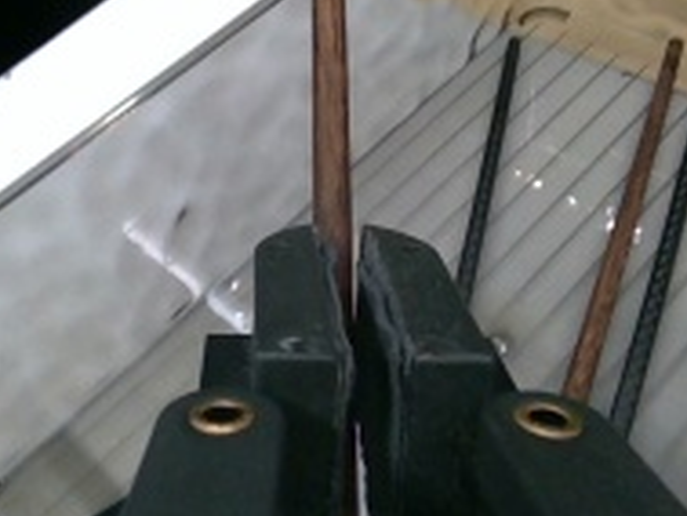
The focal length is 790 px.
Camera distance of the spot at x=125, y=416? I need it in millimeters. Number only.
212
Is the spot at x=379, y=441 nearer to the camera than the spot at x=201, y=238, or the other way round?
spot at x=379, y=441
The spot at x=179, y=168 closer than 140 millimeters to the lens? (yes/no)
No
